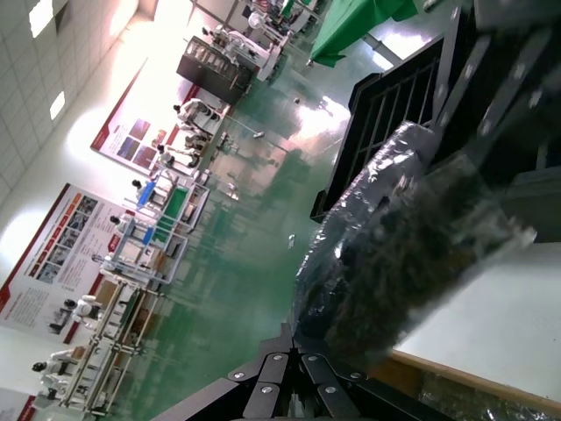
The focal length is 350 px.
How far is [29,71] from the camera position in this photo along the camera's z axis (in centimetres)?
533.4

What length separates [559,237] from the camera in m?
0.411

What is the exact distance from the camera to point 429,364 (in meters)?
0.322

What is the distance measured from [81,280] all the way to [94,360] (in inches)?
64.46

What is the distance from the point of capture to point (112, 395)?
5.720m

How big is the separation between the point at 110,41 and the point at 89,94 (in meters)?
1.243

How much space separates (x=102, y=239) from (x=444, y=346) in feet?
24.186

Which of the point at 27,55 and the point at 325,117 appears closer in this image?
the point at 325,117

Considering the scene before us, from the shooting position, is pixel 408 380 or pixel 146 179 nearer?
pixel 408 380

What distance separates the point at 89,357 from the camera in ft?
18.261

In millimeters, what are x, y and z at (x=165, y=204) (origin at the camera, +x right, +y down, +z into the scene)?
(-2085, -75, 6350)

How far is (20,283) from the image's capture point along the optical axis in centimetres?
622.3

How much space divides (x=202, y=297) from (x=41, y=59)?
466.3cm

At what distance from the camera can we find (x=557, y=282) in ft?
1.328

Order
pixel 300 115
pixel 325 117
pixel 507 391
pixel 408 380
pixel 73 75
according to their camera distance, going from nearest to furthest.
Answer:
pixel 507 391 < pixel 408 380 < pixel 325 117 < pixel 300 115 < pixel 73 75

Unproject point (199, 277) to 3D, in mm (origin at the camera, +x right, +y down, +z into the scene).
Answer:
(-1122, 978, 4900)

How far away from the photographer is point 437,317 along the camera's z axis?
0.518 meters
